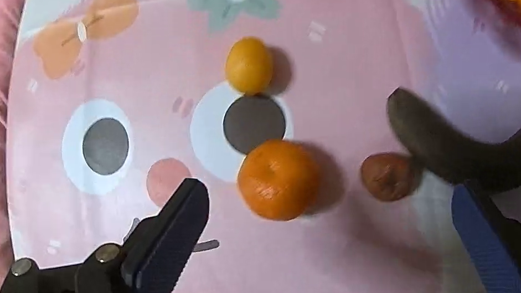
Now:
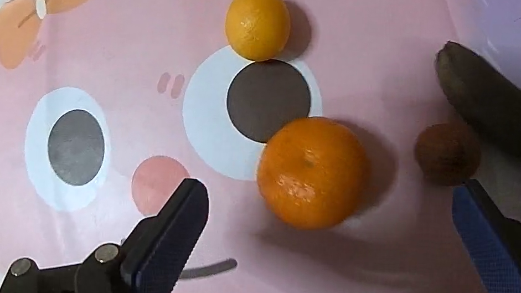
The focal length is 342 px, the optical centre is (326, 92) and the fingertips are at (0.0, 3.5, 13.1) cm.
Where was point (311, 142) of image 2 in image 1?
[276, 157]
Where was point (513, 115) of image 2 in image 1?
[444, 150]
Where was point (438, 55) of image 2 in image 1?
[389, 99]
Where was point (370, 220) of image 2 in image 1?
[321, 220]
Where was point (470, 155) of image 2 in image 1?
[402, 179]
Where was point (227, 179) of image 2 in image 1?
[219, 180]
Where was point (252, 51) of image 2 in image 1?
[242, 87]
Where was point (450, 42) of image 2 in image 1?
[399, 89]
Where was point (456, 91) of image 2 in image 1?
[400, 128]
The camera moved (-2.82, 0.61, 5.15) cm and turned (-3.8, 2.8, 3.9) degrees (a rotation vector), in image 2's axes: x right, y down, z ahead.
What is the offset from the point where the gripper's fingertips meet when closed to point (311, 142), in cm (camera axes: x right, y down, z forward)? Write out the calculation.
In image 1: (276, 157)
Lens distortion: small
Without the rotation = (276, 157) rotated by (3.8, -2.8, -3.9) degrees = (263, 138)
Parallax in x = 263 - 311 = -48 px
Pixels from centre = 263 - 326 = -63 px
Depth = (focal length * move right - pixels from centre * move ahead) / parallax = (342 * (-2.82) - (-63) * 5.15) / (-48) = (-964.44 - (-324.45)) / (-48) = -639.99 / (-48) = 13.3 cm
Right of the camera = (x - centre x) * depth / focal length = (311 - 326) * 13.3 / 342 = -0.6 cm
Down from the camera = (y - centre y) * depth / focal length = (142 - 92) * 13.3 / 342 = 1.9 cm
From the fingertips = (right, down, depth) - fingertips = (-0.6, 1.9, 13.3) - (0.0, 3.5, 13.1) = (-0.6, -1.6, 0.2) cm
Would the fingertips close on that exact spot? maybe
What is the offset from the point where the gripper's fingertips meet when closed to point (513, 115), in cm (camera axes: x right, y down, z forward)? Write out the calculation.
In image 1: (444, 150)
Lens distortion: too large to triangulate
Estimated depth ~ 15.0 cm
Right of the camera ~ 9.2 cm
Down from the camera ~ 1.1 cm
From the fingertips = (right, down, depth) - fingertips = (9.2, 1.1, 15.0) - (0.0, 3.5, 13.1) = (9.2, -2.4, 1.9) cm
Would the fingertips close on that exact spot? no
